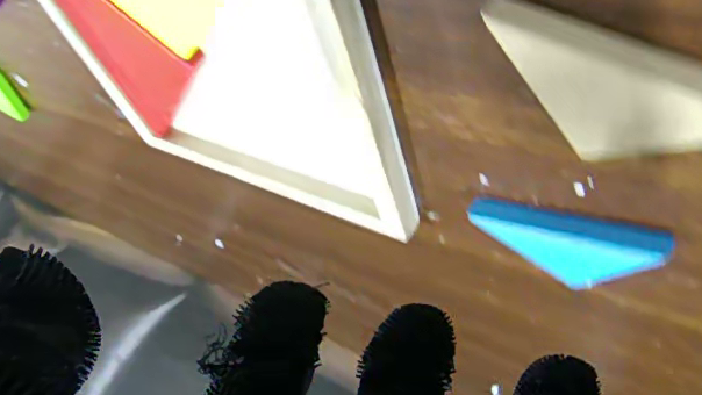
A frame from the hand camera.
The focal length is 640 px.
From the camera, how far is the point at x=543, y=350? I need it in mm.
~327 mm
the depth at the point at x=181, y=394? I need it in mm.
~571 mm
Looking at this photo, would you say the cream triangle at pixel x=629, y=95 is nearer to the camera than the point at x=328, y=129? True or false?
True
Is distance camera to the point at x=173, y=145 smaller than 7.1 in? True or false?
False
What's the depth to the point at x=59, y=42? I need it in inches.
~13.2 in
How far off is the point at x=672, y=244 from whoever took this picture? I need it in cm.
~19.9 cm
